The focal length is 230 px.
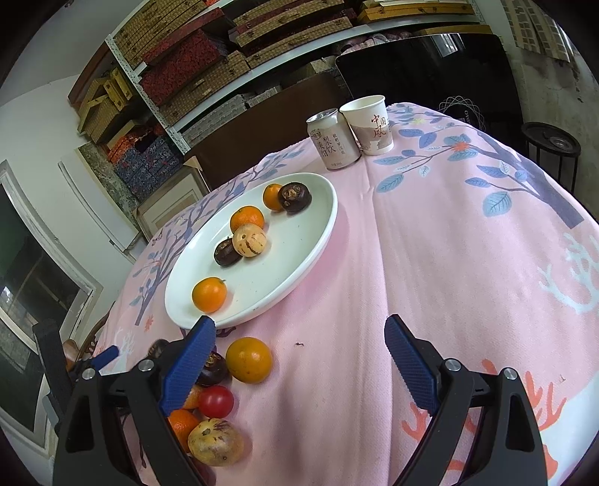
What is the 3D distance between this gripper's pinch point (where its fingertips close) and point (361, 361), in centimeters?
5.6

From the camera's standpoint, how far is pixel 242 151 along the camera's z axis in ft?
3.557

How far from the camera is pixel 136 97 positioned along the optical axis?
88.9 centimetres

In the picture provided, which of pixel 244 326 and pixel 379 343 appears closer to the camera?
pixel 379 343

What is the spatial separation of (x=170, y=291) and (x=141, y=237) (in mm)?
1477

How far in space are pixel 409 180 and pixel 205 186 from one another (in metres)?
1.154

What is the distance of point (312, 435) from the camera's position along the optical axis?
11.9cm

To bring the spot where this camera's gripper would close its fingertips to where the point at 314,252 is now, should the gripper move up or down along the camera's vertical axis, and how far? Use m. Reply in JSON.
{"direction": "up", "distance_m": 0.038}

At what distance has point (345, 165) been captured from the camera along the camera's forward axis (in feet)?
1.126

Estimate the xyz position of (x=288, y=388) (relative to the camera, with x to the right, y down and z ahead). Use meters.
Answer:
(-0.009, 0.101, 0.153)

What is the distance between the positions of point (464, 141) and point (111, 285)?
1664 mm

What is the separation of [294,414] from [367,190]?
252mm

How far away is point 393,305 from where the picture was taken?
0.158m

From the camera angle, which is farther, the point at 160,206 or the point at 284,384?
the point at 160,206

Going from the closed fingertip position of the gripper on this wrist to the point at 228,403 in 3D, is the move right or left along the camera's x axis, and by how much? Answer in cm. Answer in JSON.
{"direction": "left", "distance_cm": 5.8}

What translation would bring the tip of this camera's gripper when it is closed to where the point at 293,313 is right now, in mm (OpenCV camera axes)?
(-8, 16, 73)

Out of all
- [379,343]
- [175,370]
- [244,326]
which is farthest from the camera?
[244,326]

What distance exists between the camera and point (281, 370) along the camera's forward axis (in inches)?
6.56

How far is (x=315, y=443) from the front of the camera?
0.370 ft

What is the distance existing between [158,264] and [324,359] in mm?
477

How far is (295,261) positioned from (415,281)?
0.122 m

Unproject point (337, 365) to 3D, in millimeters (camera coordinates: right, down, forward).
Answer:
(26, 79, 149)

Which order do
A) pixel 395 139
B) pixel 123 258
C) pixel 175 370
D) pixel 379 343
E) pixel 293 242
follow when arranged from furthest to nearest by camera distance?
pixel 123 258, pixel 395 139, pixel 293 242, pixel 379 343, pixel 175 370

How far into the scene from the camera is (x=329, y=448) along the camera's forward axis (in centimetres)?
10.7

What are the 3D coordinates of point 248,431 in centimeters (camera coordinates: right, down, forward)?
(-4.1, 13.7, 13.8)

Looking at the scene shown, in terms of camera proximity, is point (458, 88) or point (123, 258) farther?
point (123, 258)

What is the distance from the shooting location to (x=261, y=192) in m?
0.366
